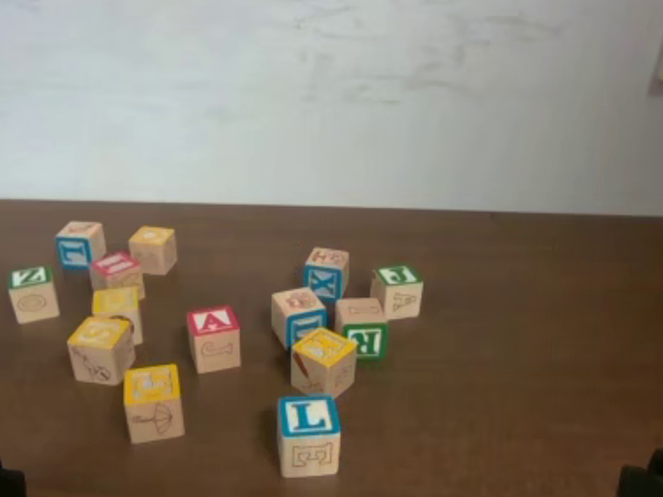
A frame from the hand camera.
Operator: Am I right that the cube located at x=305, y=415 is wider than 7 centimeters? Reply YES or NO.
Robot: NO.
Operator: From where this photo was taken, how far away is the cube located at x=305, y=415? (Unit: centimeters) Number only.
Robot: 30.1
